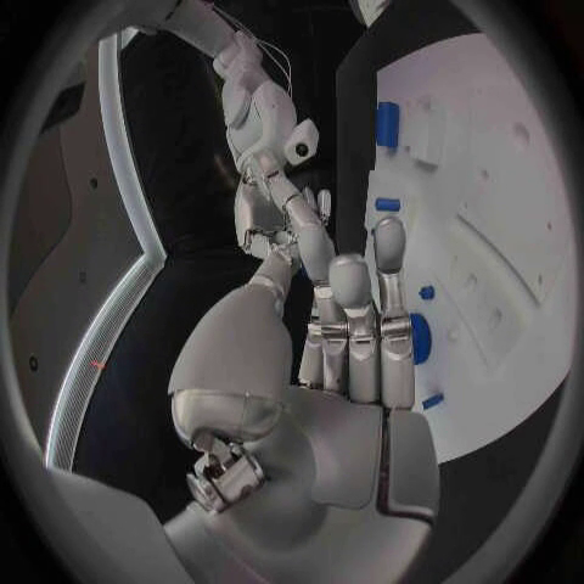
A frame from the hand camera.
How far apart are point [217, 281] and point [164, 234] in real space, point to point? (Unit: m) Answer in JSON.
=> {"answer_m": 0.975}
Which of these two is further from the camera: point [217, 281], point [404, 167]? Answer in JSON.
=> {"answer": "point [217, 281]"}
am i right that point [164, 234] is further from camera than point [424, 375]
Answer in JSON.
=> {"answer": true}
